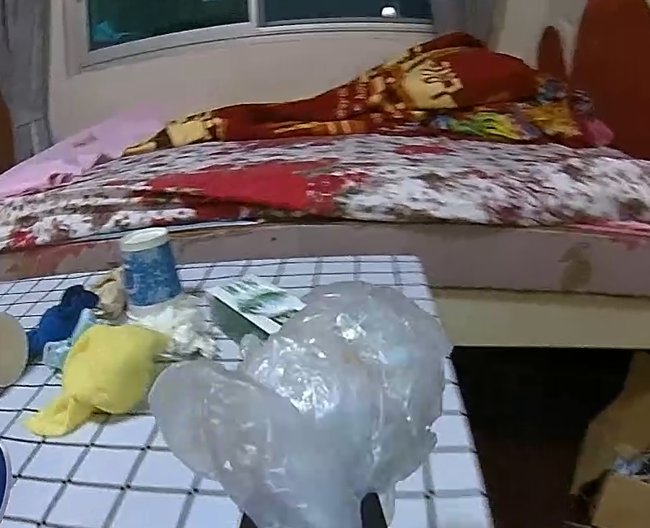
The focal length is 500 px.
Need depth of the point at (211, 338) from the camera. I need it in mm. Around 421 mm.
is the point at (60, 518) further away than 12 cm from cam Yes.
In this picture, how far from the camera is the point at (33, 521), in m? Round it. Around 0.23 m.
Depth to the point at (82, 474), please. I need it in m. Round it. Around 0.27 m.
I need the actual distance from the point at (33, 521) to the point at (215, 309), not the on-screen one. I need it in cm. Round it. Around 25 cm.
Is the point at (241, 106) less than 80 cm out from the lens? No.
